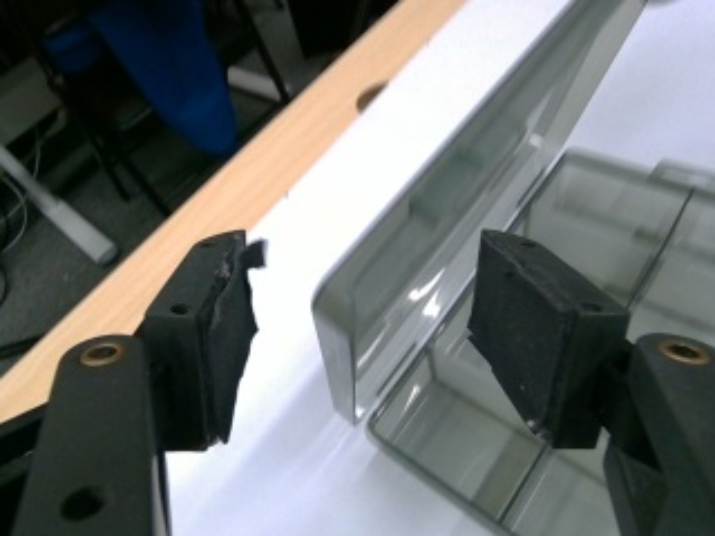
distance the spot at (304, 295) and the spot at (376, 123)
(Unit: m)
0.167 m.

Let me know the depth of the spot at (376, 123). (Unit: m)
0.397 m.

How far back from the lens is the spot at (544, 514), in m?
0.216 m.

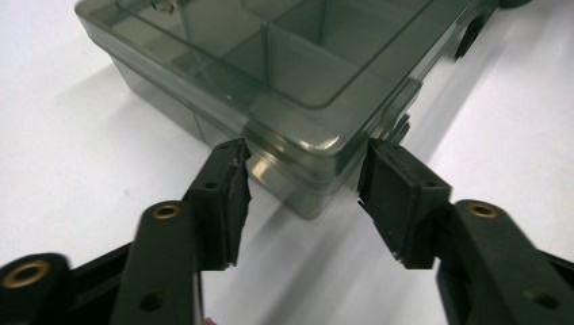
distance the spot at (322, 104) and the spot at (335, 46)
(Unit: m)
0.084 m.

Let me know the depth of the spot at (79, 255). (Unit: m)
0.116 m.

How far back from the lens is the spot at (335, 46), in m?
0.170 m.

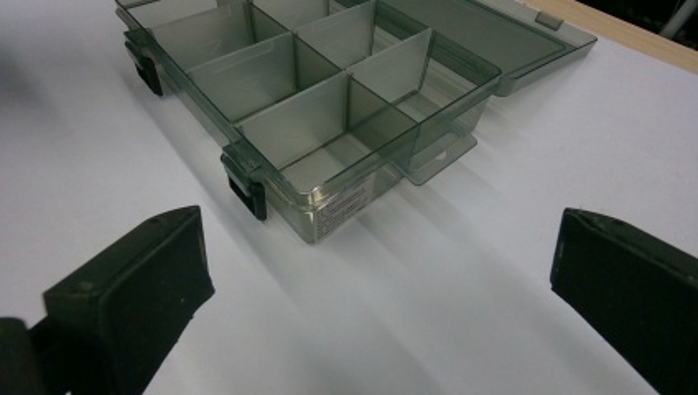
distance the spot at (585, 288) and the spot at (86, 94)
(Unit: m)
0.274 m.

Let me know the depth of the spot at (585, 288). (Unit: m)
0.076 m.

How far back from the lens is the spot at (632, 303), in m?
0.066 m.

